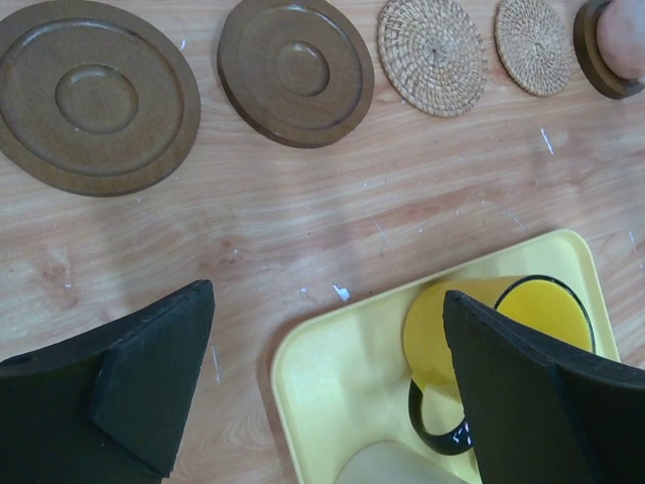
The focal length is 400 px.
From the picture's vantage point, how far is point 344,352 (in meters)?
0.266

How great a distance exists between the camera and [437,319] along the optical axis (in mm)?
250

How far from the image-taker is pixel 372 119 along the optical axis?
0.294 meters

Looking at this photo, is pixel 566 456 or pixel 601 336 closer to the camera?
pixel 566 456

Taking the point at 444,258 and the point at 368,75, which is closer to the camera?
the point at 368,75

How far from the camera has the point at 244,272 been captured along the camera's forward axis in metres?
0.248

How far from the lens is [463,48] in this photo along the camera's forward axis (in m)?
0.329

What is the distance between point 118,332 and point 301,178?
0.190 metres

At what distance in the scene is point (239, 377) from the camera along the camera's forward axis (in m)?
0.240

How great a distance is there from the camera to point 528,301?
254 millimetres

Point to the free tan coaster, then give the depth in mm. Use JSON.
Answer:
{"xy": [534, 45], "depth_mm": 363}

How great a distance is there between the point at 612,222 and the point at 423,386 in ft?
0.923

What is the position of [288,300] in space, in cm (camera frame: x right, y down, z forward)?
(-2.6, 3.6, 25.7)

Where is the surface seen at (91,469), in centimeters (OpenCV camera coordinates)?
(-4.8, 4.5, 7.8)

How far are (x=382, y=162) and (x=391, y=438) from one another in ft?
0.647

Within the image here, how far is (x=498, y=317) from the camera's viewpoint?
0.363 feet

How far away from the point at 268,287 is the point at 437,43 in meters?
0.239

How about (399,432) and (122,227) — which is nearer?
(122,227)
